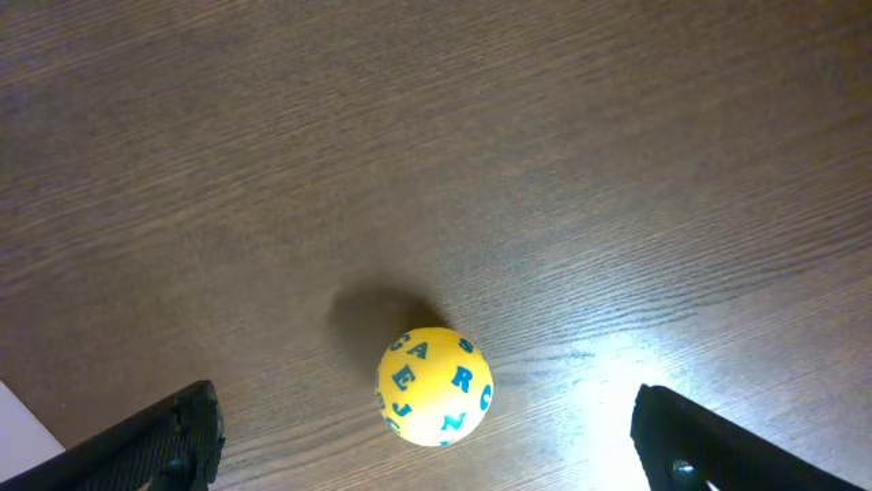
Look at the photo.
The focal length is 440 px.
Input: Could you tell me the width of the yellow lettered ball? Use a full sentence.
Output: The breadth of the yellow lettered ball is about 2.5 inches.
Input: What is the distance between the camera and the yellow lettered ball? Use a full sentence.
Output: The photo places the yellow lettered ball at a depth of 8.9 inches.
